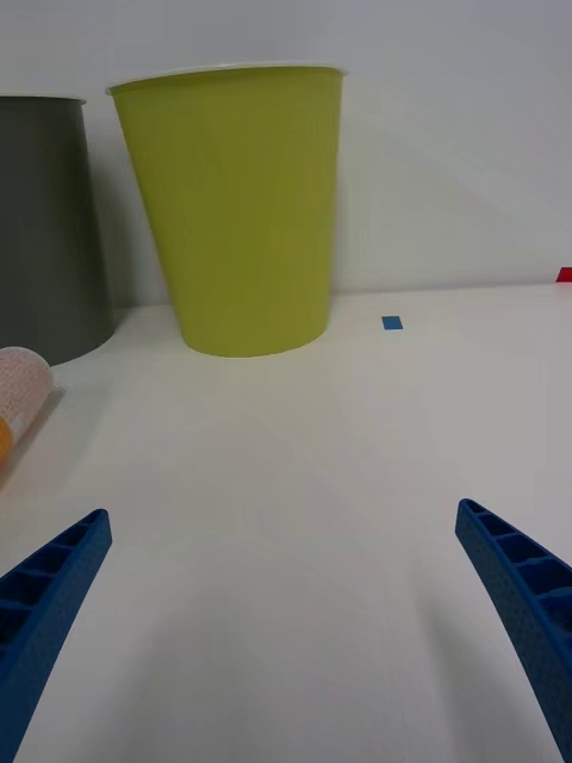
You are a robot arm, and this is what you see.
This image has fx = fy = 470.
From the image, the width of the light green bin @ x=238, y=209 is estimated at 172 mm.
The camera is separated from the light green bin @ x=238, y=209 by 371 mm.
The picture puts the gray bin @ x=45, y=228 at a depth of 405 mm.
